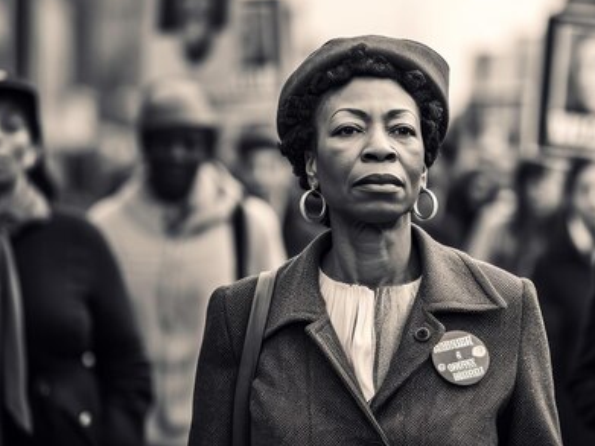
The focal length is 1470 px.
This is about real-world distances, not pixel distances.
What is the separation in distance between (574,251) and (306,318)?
5085mm

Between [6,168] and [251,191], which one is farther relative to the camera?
[251,191]

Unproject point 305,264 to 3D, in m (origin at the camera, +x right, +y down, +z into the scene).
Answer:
(0.02, 0.10, 3.66)

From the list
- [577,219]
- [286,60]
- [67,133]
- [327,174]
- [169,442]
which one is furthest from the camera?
[67,133]

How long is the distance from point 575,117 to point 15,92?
5.13 meters

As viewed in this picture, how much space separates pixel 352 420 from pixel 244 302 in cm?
45

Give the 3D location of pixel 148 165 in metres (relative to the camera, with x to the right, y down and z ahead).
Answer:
(-0.71, -0.27, 7.03)

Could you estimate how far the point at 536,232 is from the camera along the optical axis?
1014 cm

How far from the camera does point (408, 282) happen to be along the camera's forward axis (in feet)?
11.8

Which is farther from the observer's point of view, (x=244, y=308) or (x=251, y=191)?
(x=251, y=191)

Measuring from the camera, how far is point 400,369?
3.37 metres

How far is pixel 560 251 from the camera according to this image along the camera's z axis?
8336mm

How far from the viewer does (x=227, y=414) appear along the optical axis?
3484 millimetres

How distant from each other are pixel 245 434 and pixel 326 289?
421mm

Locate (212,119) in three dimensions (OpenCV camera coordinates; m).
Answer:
(-0.41, -0.49, 7.05)

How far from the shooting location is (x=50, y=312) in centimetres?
527

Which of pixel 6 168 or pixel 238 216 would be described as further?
pixel 238 216

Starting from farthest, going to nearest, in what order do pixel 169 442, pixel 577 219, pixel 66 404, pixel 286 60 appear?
pixel 286 60
pixel 577 219
pixel 169 442
pixel 66 404

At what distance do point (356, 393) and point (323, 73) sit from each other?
770 mm

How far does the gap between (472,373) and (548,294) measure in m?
4.80

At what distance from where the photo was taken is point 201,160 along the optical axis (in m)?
6.92

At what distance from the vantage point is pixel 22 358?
17.0ft

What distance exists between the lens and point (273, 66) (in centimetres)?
1245
